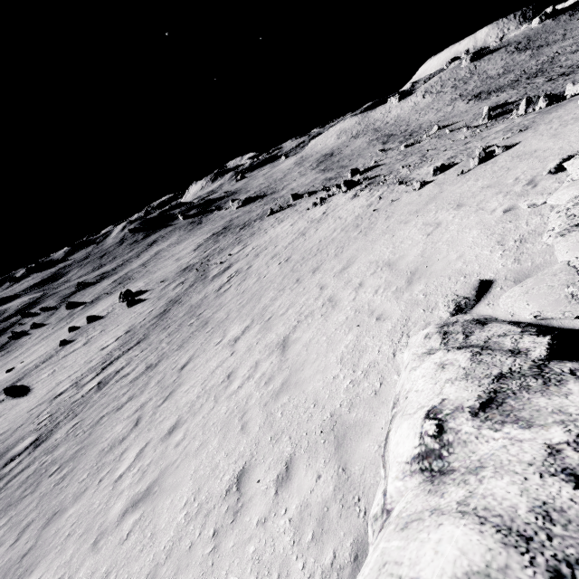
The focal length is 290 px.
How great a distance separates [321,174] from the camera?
212 feet

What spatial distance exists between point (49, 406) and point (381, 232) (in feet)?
66.1

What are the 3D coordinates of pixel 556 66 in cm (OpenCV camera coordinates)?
(4987, -4160, 5400)

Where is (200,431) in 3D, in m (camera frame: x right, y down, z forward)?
(-2.41, 3.85, 7.82)

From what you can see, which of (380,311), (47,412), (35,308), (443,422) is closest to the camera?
(443,422)

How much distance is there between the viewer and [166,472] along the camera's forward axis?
23.7 ft

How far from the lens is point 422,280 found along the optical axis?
23.6 ft

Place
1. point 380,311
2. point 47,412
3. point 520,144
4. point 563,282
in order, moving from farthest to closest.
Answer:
point 47,412 > point 520,144 > point 380,311 > point 563,282

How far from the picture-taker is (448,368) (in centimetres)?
348

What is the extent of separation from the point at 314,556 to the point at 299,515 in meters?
0.62

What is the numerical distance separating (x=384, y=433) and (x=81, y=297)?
6400 cm

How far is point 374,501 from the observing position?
3.71 m

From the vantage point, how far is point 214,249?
40625 mm

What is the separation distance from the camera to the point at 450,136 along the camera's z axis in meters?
38.0

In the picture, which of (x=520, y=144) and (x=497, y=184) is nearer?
(x=497, y=184)

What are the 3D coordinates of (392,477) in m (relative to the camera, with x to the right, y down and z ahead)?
(1.05, 1.91, 2.95)

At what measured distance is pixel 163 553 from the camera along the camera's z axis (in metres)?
5.29

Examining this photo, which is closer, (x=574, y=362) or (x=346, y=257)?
(x=574, y=362)

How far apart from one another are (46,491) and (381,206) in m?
18.6

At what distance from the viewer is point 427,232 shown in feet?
30.6

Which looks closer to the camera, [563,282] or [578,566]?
[578,566]

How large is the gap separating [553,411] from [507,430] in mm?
404

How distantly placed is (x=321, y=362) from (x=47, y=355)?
3342 centimetres
